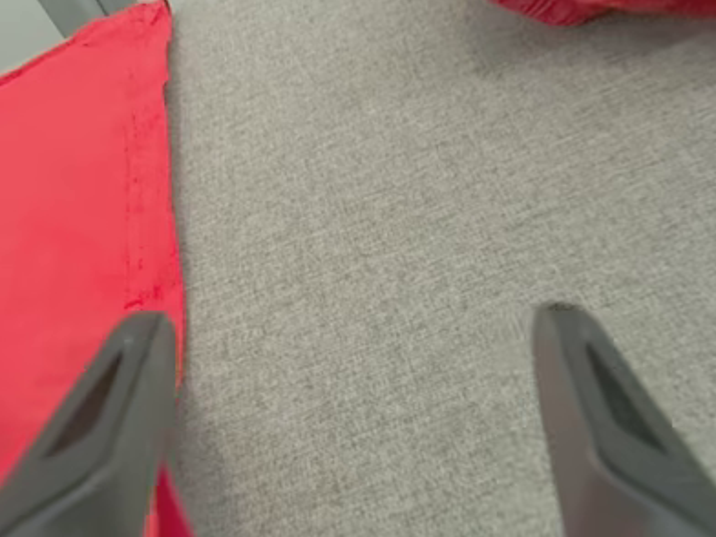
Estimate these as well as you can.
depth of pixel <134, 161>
28.1 centimeters
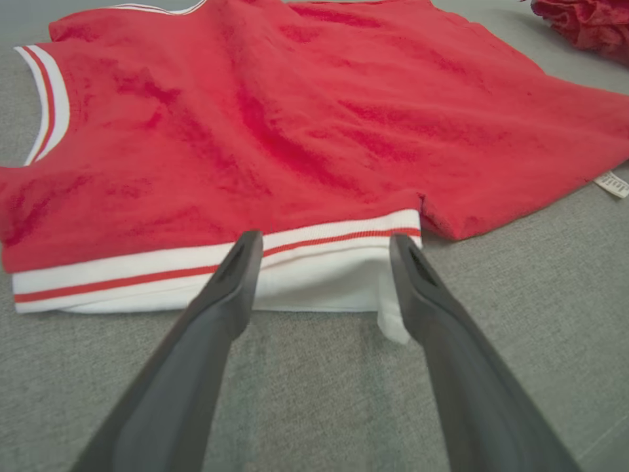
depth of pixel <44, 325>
12.1 centimeters
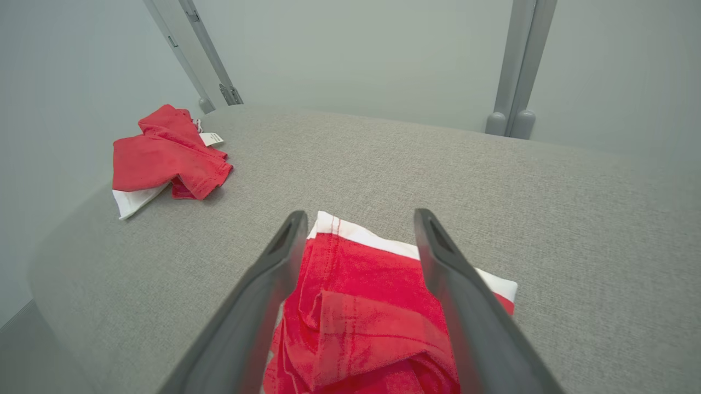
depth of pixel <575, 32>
44.8 centimeters
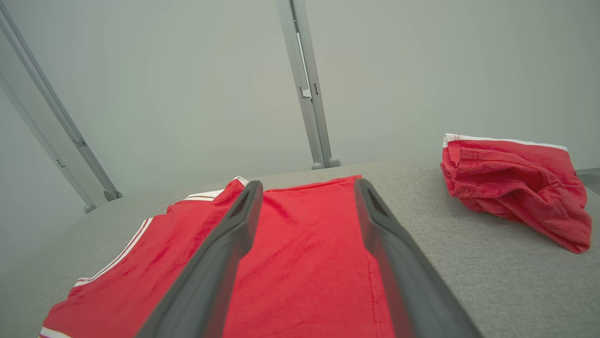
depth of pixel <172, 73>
73.0 centimeters
